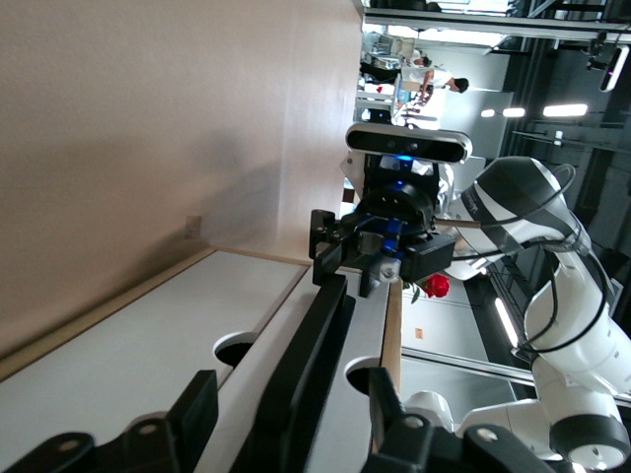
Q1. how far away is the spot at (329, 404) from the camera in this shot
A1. The depth is 19.5 centimetres.

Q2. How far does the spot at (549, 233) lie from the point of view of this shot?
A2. 45.2 centimetres or so.

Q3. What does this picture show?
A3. A sideways view past black gripper fingers shows a white robot arm with a camera and black gripper beside a white surface with round holes, with people in the background.

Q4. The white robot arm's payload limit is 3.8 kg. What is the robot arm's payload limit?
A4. The robot arm's payload limit is 3.8 kg.

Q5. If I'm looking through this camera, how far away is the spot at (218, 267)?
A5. Looks like 35.7 centimetres.

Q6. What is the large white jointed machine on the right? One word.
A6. Robot

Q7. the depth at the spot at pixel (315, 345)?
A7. I'd estimate 19.2 centimetres.

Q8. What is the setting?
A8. It is an indoor workspace or lab with a high, dark ceiling and bright strip lights.

